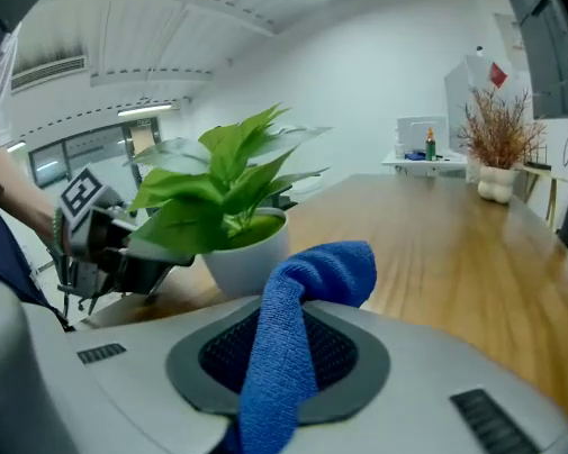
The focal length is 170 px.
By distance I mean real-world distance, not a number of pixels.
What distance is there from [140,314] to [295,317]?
240 millimetres

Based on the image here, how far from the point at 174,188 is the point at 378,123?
2051mm

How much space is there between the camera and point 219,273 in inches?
6.35

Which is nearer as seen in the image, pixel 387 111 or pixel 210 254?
pixel 210 254

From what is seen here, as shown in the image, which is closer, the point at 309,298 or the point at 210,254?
the point at 309,298

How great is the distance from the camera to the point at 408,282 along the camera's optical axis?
161 mm

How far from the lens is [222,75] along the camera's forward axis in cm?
234.1

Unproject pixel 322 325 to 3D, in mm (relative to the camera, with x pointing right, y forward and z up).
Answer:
(18, 75, -47)

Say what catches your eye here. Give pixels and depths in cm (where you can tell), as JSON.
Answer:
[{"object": "white flower pot", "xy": [248, 253]}, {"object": "blue cloth", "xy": [316, 272], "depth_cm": 10.4}]

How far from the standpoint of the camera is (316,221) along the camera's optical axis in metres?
0.352

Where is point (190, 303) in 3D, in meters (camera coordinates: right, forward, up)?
(-0.120, 0.195, -0.100)

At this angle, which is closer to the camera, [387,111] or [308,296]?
[308,296]

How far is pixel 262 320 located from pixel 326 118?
7.361 feet

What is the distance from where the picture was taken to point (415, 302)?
5.39 inches

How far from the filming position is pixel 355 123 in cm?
162.4

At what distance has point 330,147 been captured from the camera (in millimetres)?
1937

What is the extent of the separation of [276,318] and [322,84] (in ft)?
7.747

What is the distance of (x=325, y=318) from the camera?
0.078 m
